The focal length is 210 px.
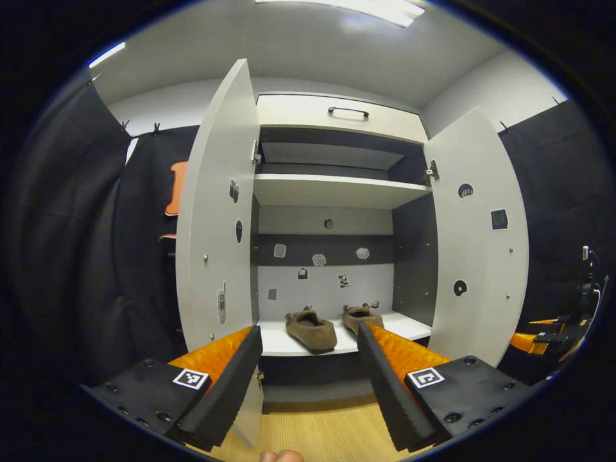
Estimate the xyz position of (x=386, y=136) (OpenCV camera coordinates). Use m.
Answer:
(0.227, -0.311, 0.508)

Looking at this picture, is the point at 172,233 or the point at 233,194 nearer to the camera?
the point at 233,194

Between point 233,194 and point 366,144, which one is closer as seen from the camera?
point 233,194

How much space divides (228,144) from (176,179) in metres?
0.742

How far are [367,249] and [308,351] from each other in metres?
0.462

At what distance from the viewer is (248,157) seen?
38.2 centimetres

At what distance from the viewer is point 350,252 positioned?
72.4cm

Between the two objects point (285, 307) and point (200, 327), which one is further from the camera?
point (285, 307)

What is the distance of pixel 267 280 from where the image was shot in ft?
2.250

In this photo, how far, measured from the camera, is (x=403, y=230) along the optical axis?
68.0cm

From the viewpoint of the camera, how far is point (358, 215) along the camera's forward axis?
0.735 metres

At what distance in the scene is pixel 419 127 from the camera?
0.524 metres

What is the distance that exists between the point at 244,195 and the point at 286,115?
12.25 inches

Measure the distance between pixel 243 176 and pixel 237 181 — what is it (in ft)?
0.142

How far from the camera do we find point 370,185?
515mm

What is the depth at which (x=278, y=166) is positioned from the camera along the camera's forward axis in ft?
2.399

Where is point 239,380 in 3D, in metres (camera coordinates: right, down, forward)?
(-0.038, 0.093, 0.079)

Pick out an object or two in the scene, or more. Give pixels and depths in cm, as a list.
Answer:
- handle (348, 110): 50.3 cm
